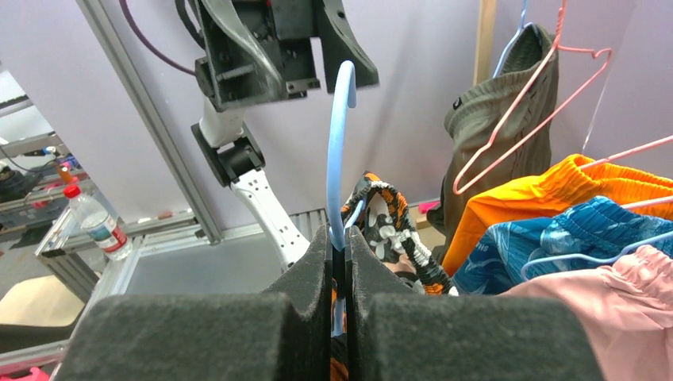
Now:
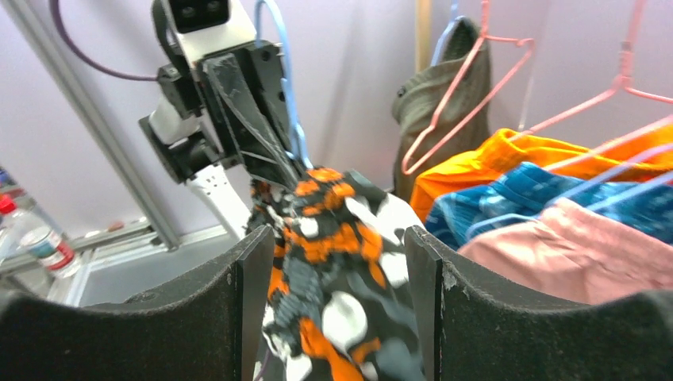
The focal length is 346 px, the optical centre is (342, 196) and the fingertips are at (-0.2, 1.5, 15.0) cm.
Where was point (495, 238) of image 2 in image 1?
[557, 281]
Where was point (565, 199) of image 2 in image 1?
[649, 247]
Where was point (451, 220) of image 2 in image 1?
[505, 251]
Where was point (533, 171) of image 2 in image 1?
[608, 207]
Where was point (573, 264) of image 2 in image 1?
[653, 323]
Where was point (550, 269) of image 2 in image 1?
[622, 325]
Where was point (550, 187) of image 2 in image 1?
[627, 227]
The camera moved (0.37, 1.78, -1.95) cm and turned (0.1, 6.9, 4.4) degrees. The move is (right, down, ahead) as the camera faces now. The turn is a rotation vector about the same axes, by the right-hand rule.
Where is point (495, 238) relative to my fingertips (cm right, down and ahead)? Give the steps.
Same point in image 1: (557, 281)
Lens distortion: small
With the camera's turn undone = (557, 281) rotated by (-0.1, -6.9, -4.4) degrees = (508, 262)
Parallax in y = 262 - 238 = 24 px
Pixels from centre = 262 - 196 = 66 px
Depth = (focal length × move down - pixels from centre × move ahead) / parallax = (346 × 1.78 - 66 × (-1.95)) / 24 = (615.88 - (-128.7)) / 24 = 744.58 / 24 = 31.0 cm
Right of the camera = (x - centre x) × depth / focal length = (495 - 342) × 31.0 / 346 = 13.7 cm
Down from the camera = (y - centre y) × depth / focal length = (238 - 196) × 31.0 / 346 = 3.8 cm
Offset = (right, down, depth) - fingertips = (13.7, 3.8, 31.0) - (-0.2, 1.5, 15.0) = (13.9, 2.3, 16.0) cm
Between the fingers? no
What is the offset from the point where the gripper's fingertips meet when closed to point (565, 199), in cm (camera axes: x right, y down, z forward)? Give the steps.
Same point in image 1: (649, 247)
Lens distortion: small
With the camera's turn undone = (649, 247) rotated by (-0.1, -6.9, -4.4) degrees = (584, 223)
Parallax in y = 223 - 199 = 24 px
Pixels from centre = 223 - 196 = 27 px
Depth = (focal length × move down - pixels from centre × move ahead) / parallax = (346 × 1.78 - 27 × (-1.95)) / 24 = (615.88 - (-52.65)) / 24 = 668.53 / 24 = 27.9 cm
Right of the camera ≈ 18.2 cm
Down from the camera ≈ 0.3 cm
Offset = (right, down, depth) - fingertips = (18.2, 0.3, 27.9) - (-0.2, 1.5, 15.0) = (18.4, -1.2, 12.9) cm
Between the fingers? no
